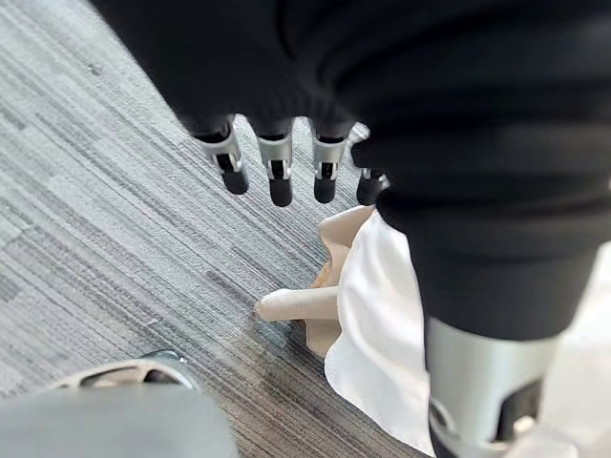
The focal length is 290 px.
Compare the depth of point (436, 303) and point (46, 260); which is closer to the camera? point (436, 303)
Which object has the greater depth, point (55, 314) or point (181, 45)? point (55, 314)
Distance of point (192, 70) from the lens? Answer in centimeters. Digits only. 6.8
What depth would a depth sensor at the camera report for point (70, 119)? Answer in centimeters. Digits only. 55.9
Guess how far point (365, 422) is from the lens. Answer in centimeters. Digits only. 59.3
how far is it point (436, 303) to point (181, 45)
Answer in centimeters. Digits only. 7.7
